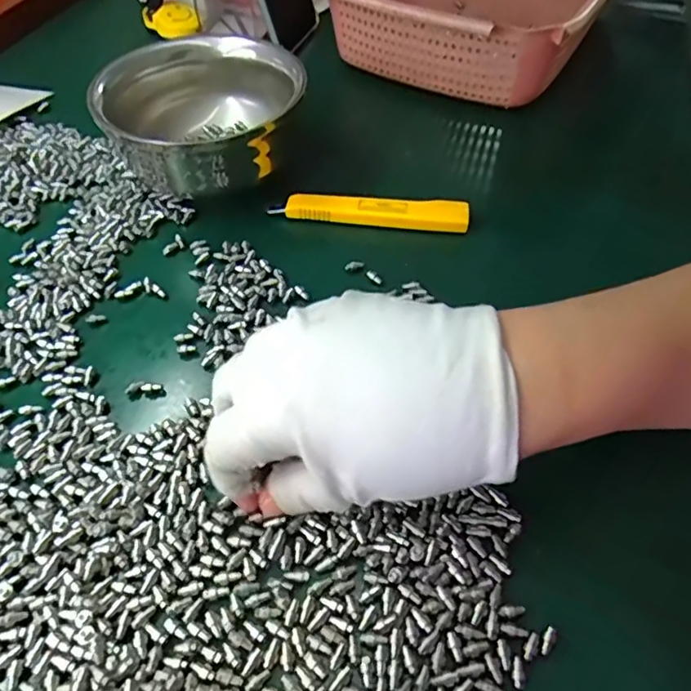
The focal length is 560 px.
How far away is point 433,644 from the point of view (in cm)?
20.5

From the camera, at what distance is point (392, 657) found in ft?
0.664

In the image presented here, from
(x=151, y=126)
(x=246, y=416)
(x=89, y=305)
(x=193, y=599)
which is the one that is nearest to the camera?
(x=246, y=416)

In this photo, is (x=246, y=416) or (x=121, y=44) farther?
(x=121, y=44)

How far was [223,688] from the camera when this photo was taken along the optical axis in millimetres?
198

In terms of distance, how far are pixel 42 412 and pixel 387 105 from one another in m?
0.340

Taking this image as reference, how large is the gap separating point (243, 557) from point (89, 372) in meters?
0.127

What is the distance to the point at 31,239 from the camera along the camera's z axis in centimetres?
34.4

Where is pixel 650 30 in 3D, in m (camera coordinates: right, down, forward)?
(0.284, -0.294, 0.524)

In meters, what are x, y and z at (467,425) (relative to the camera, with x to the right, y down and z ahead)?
(0.039, 0.025, 0.178)

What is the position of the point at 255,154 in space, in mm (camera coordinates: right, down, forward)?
(-54, -114, 337)

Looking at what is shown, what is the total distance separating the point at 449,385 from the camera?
7.04 inches

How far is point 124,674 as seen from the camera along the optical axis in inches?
7.72

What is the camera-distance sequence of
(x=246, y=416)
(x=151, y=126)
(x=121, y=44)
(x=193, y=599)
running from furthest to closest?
(x=121, y=44)
(x=151, y=126)
(x=193, y=599)
(x=246, y=416)

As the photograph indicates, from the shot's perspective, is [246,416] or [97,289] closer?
[246,416]

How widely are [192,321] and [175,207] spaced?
0.100 meters

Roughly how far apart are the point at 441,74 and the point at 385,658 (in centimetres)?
38.8

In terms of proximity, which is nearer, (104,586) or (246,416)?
(246,416)

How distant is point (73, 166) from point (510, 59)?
1.012 feet

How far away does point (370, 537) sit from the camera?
227 mm

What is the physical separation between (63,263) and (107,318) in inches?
2.06

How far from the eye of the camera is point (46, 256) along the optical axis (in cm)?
33.5

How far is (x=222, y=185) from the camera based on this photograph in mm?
340
